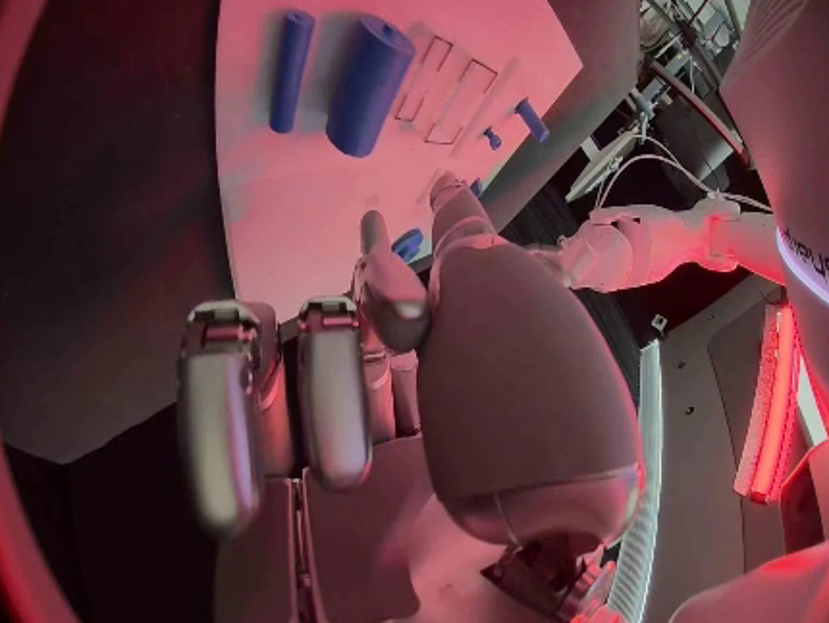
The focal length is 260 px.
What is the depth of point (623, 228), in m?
0.363
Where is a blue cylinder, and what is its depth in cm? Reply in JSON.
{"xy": [378, 56], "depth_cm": 10.5}
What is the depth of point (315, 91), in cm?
12.5
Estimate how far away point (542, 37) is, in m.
0.193
